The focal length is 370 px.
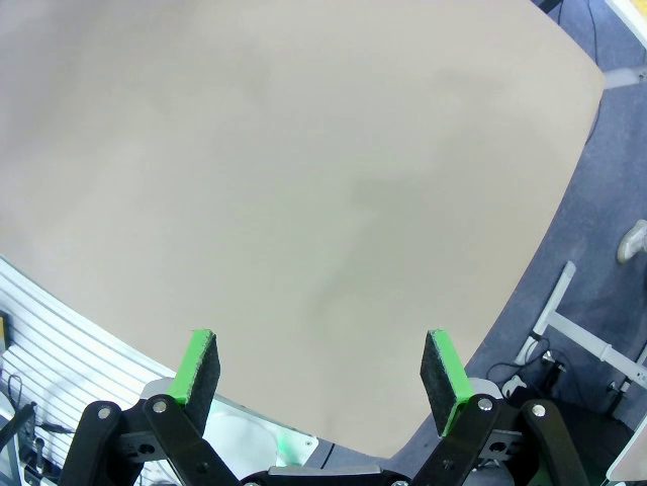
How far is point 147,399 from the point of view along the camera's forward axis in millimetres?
89

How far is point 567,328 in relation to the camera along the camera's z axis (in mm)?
1107

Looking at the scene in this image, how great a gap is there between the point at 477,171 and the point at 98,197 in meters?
0.40

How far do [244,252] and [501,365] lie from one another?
1.29 metres

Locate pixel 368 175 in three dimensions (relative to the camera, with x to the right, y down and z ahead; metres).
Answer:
(0.043, -0.073, 0.350)

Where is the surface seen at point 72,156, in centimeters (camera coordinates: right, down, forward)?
(-27.2, -10.2, 32.1)

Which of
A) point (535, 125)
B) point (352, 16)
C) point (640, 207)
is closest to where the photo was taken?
point (352, 16)

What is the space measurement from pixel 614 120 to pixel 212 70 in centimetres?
157.2

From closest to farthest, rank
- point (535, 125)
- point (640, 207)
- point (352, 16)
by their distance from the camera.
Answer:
point (352, 16) → point (535, 125) → point (640, 207)

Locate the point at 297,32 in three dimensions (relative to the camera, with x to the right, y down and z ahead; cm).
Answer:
(-2.6, -21.6, 31.9)

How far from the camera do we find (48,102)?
1.005ft

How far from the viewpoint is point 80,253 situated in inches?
13.40

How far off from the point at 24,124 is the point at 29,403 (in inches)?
21.14

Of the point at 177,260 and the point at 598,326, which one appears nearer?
the point at 177,260

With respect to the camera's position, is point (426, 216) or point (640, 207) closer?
point (426, 216)

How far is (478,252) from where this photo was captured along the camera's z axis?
0.37 metres

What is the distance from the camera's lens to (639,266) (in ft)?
4.14

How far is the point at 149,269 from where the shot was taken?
0.35 metres

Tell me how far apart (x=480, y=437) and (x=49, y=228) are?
44.0cm

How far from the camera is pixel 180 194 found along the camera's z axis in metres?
0.34

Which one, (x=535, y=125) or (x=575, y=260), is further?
(x=575, y=260)

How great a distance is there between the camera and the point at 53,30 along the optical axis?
0.29m

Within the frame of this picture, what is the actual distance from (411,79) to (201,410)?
346mm
